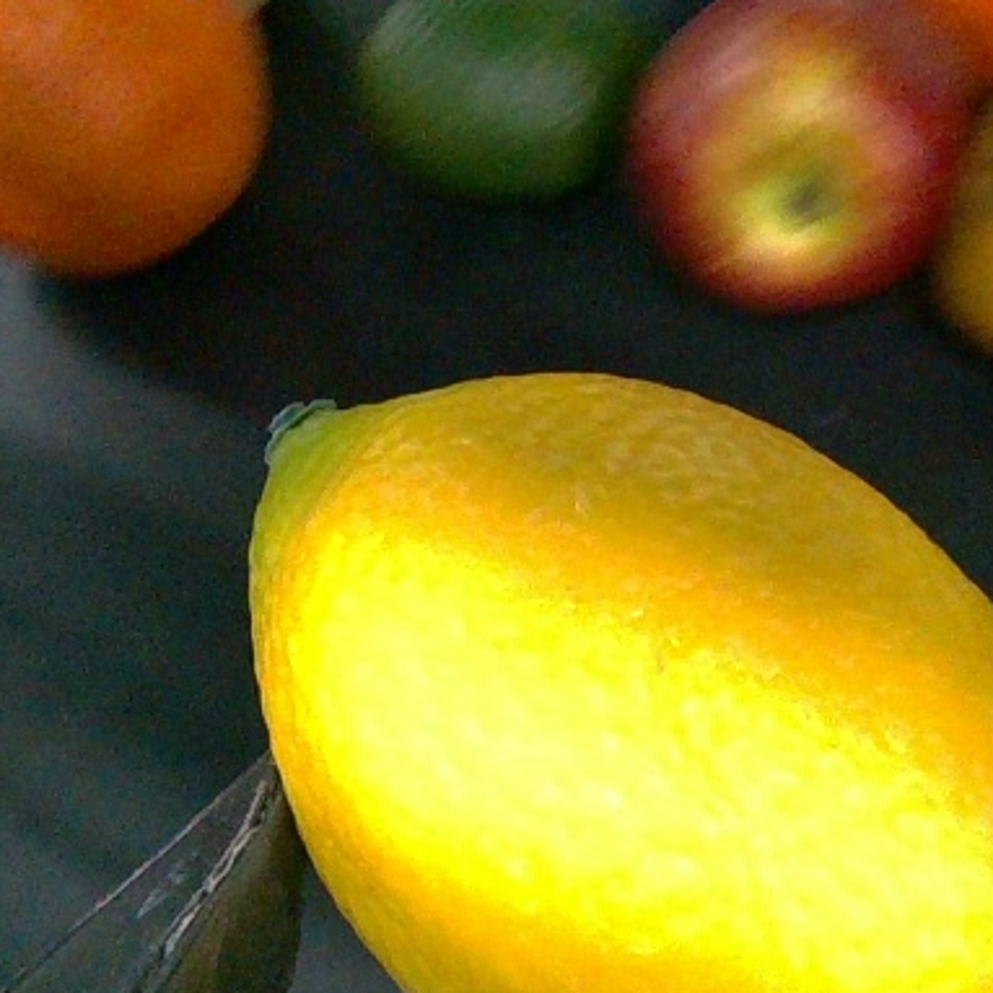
Who's closer to the camera, the red apple or the rounder yellow fruit at column 685, row 784? -> The rounder yellow fruit
What's the actual width across the red apple (centimeters)? -> ~7.8 centimeters
camera to the green fruit at column 496, row 76 distance pls
[centimeters] -> ~26.1 centimeters
Quick check: how far is the rounder yellow fruit at column 685, row 784 from the green fruit at column 496, row 76 (centimeters)? -> ~24.0 centimeters
